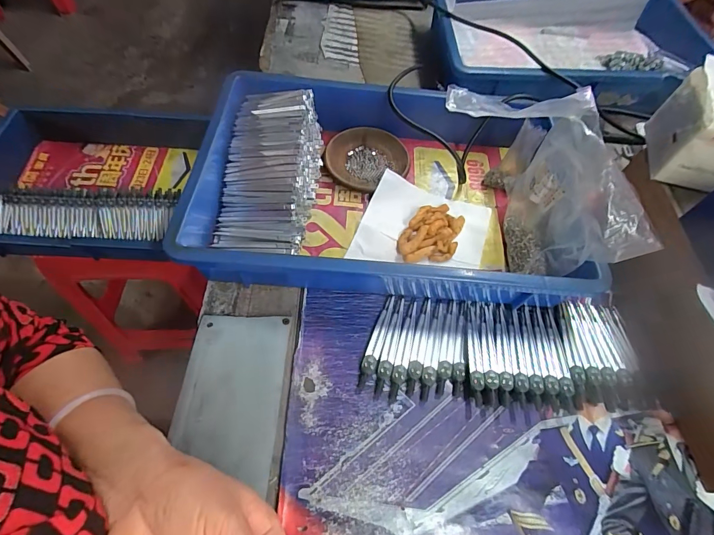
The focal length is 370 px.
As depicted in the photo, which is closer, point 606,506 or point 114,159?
point 606,506

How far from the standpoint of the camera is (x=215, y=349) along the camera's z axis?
14.89 inches

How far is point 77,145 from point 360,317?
67.7cm

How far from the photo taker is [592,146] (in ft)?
1.113

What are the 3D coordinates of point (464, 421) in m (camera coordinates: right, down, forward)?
(0.104, 0.149, 0.359)

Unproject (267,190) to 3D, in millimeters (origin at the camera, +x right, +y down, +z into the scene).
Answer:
(-104, -89, 426)

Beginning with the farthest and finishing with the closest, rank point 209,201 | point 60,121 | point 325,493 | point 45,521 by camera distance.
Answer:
point 60,121 > point 209,201 > point 325,493 > point 45,521

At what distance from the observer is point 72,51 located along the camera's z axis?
1.516 m

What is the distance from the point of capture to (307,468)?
0.330m

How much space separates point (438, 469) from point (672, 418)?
0.243 metres

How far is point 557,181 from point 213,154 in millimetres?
381

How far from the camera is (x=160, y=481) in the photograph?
218 mm

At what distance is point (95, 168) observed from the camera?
26.94 inches

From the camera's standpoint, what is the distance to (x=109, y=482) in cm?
22.5

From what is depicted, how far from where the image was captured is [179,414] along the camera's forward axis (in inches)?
13.40

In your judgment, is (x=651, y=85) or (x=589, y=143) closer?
(x=589, y=143)

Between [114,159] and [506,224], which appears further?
[114,159]

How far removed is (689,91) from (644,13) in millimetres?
466

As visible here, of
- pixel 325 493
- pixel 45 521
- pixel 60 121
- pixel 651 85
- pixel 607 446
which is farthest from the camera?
pixel 60 121

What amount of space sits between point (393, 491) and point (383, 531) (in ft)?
0.101

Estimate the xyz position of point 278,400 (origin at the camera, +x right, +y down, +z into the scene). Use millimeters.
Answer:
(-75, 127, 353)

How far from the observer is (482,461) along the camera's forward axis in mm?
343

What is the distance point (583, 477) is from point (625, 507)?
38 mm
